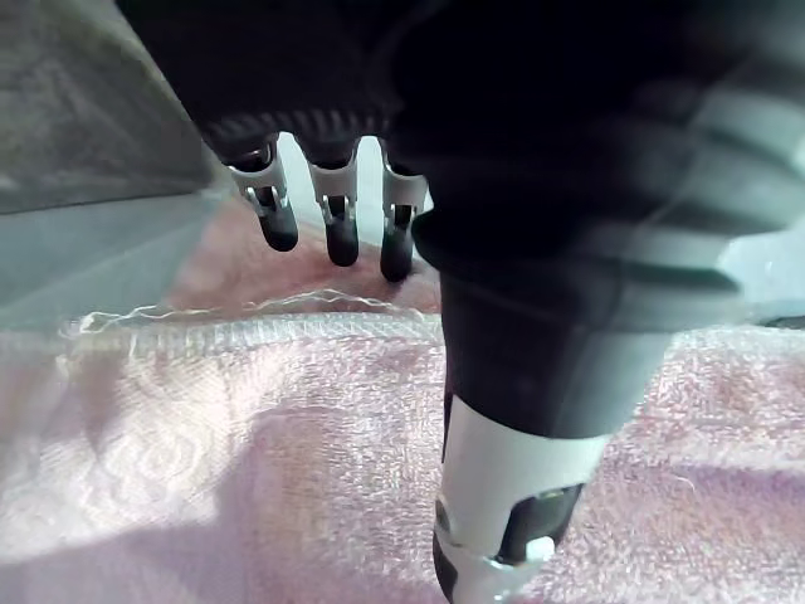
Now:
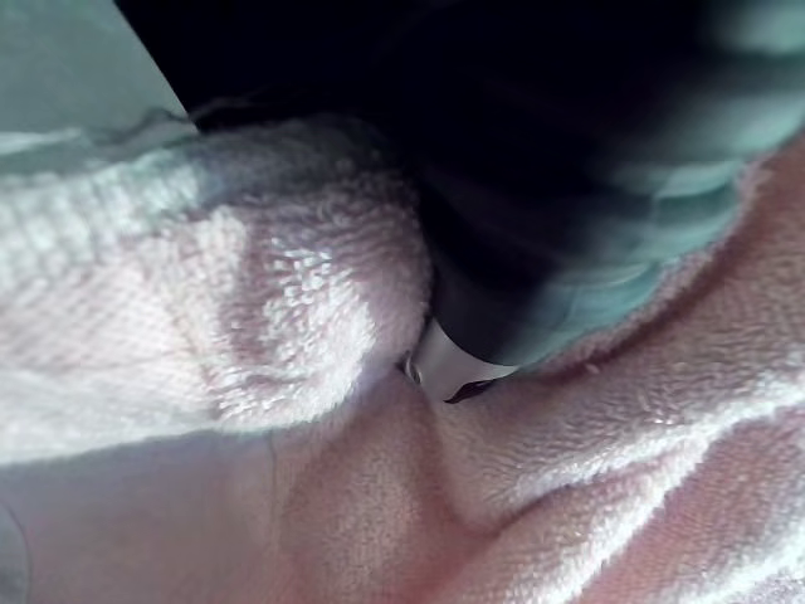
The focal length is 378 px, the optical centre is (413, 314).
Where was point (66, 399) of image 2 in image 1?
out of view
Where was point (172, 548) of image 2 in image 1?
out of view
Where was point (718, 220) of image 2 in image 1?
out of view
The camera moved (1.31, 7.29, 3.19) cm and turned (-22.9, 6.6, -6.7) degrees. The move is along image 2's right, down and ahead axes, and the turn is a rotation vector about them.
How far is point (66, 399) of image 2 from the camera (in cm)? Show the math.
In image 1: out of view, so can't triangulate
Depth by eye: about 8.3 cm
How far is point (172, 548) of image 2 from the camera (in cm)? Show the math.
In image 1: out of view, so can't triangulate
Depth by eye: about 11.1 cm
